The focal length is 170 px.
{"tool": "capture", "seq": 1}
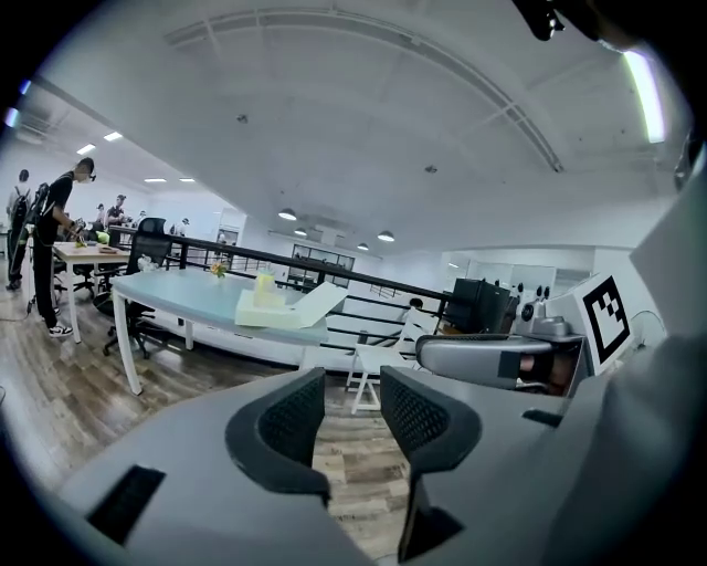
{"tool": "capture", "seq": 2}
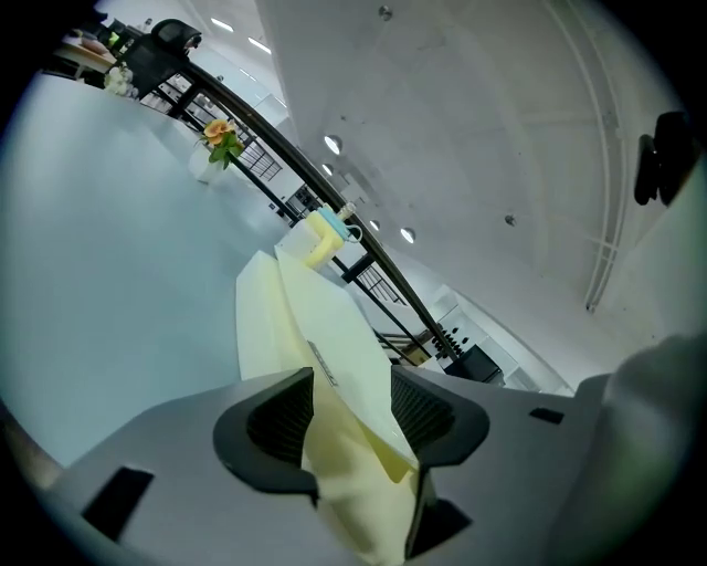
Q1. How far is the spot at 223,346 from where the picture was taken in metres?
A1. 0.13 m

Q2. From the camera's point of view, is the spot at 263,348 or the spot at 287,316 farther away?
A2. the spot at 287,316

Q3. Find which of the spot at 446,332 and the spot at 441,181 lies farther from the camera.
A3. the spot at 446,332

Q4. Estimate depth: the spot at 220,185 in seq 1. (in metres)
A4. 2.82 m

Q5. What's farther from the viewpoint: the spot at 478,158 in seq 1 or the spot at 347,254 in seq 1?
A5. the spot at 347,254 in seq 1

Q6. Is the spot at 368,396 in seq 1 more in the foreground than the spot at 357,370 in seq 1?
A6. yep

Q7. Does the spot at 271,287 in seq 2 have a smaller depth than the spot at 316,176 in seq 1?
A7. yep

